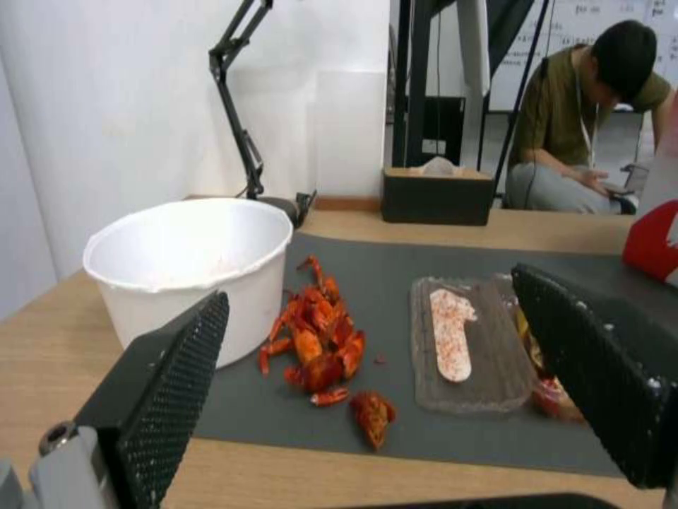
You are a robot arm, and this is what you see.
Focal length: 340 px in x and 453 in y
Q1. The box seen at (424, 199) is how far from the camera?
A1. About 72.6 cm.

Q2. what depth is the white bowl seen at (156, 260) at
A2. About 46.5 cm.

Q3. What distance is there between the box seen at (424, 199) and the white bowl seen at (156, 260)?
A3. About 51.2 cm.

